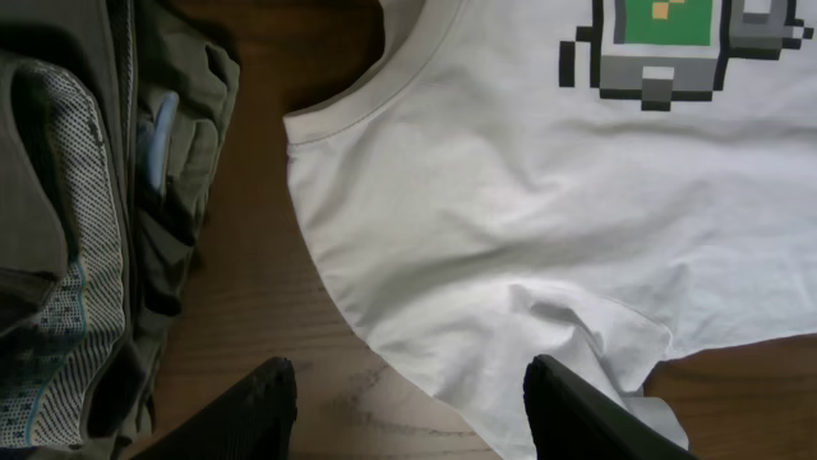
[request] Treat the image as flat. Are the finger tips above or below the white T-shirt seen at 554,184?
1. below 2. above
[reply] 1
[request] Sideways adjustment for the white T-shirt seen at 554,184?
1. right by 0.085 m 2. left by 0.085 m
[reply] 1
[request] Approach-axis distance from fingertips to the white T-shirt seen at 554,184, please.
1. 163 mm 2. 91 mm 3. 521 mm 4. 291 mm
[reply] 1
